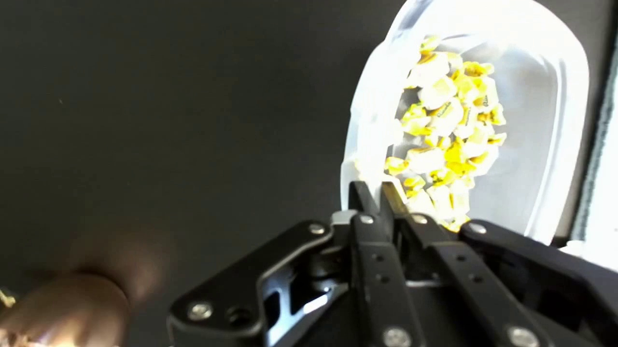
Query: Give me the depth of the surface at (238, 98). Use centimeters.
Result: 26.6
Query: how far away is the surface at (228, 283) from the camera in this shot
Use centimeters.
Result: 9.4
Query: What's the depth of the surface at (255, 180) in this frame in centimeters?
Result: 29.1
